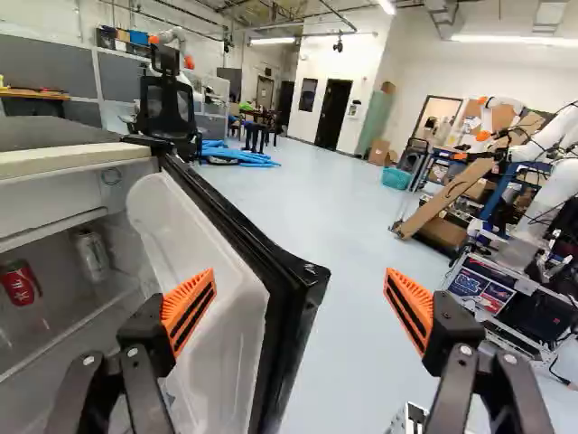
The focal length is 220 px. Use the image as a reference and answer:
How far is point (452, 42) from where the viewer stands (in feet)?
16.770

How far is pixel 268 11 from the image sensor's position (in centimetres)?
641.9

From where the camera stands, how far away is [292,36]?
21.779 ft

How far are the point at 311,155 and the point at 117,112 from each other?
3.917m

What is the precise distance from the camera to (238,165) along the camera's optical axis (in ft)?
11.475

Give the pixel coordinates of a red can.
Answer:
[19, 282]

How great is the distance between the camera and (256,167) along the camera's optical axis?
3.549 meters

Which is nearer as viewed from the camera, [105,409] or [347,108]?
[105,409]

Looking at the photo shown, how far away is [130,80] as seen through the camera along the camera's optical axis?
7.971 feet

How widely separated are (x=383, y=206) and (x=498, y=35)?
17.326 ft

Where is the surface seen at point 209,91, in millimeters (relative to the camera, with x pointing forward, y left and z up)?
(2548, 1049, 1610)

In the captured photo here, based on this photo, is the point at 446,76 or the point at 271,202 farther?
the point at 446,76

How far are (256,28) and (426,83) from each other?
5.312 m

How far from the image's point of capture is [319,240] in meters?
1.858

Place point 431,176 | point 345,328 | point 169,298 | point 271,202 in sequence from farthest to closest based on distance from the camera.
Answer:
point 431,176 → point 271,202 → point 345,328 → point 169,298

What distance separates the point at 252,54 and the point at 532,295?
8.912 meters

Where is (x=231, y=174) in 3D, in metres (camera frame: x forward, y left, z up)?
(2.963, 0.912, 0.713)

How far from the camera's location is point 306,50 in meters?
6.602
